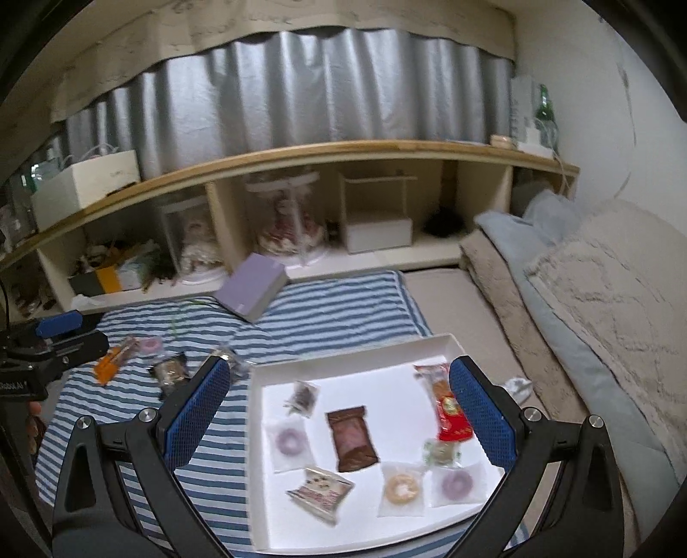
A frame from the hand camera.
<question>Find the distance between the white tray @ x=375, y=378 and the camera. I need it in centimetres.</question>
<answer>Estimated at 37 cm.</answer>
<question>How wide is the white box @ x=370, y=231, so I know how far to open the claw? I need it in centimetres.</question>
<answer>About 9 cm across.</answer>
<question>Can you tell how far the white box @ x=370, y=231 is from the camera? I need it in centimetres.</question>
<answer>Depth: 63 cm.</answer>
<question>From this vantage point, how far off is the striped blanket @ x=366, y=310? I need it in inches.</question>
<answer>The camera is 19 in from the striped blanket @ x=366, y=310.</answer>
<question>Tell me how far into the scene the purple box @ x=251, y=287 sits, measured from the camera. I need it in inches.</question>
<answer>Somewhere near 20 in.</answer>
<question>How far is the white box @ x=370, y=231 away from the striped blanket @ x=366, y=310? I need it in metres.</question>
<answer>They're about 0.23 m apart.</answer>
